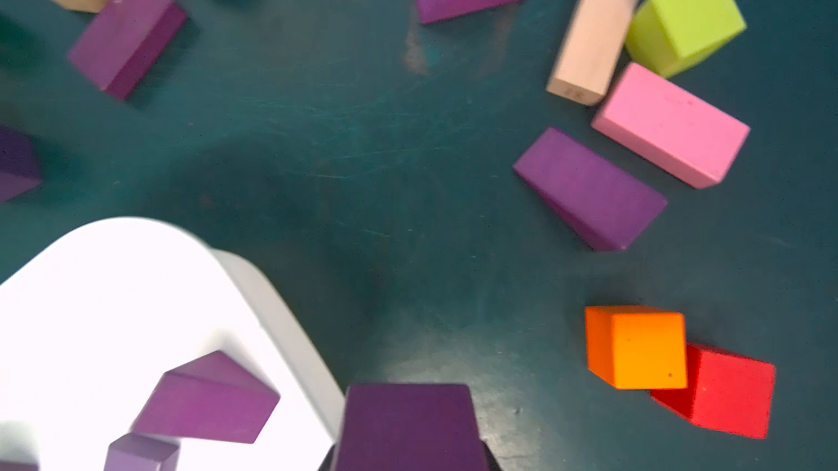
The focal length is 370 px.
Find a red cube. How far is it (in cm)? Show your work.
Pixel: (725, 398)
Edge pixels: (705, 427), (726, 351)
Size in pixels = √((726 − 705)² + (427 − 351)²) = 79 px
True size ≈ 3.1 cm
Distance from the camera = focal length × true size ÷ size in pixels = 370 × 3.1 ÷ 79 = 14.5 cm
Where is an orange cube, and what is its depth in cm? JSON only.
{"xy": [637, 338], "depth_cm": 15.9}
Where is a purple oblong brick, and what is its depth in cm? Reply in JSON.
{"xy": [142, 460], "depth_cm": 18.4}
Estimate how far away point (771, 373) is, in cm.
15.4
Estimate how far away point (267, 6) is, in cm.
20.9
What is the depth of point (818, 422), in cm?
18.0
